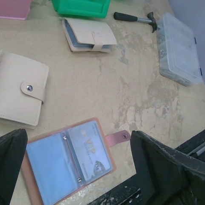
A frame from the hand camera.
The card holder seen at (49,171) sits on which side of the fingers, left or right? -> left
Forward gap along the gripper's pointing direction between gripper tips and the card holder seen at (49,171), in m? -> approximately 0.028 metres
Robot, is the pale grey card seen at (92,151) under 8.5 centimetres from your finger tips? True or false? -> false
